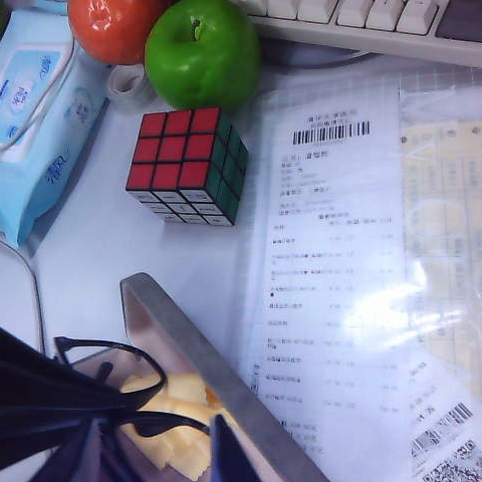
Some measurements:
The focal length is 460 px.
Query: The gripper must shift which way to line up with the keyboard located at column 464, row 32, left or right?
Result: Right.
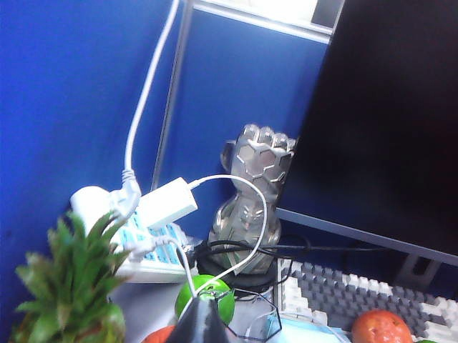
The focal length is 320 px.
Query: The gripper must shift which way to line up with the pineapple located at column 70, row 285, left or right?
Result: Left.
